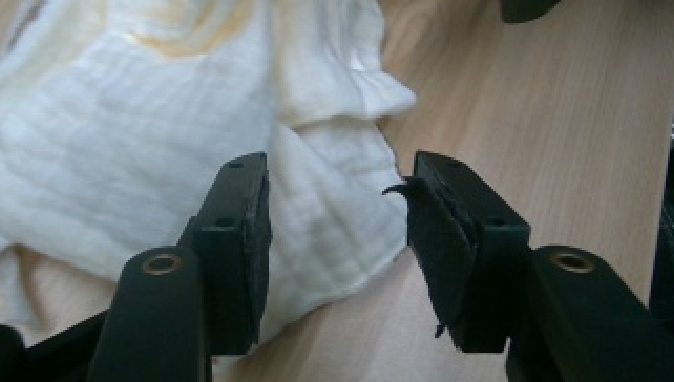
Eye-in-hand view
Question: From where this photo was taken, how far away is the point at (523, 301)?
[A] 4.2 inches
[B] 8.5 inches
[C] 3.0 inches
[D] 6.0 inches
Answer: C

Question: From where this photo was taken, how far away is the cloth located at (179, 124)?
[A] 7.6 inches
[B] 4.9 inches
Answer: B

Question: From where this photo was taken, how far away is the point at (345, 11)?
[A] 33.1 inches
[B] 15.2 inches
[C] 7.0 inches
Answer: C

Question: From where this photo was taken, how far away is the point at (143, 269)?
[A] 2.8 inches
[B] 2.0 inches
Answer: A

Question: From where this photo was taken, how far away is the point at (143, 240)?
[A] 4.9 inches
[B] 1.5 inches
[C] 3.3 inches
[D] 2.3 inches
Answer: A

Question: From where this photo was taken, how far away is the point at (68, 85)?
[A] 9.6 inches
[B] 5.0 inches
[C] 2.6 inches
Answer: B

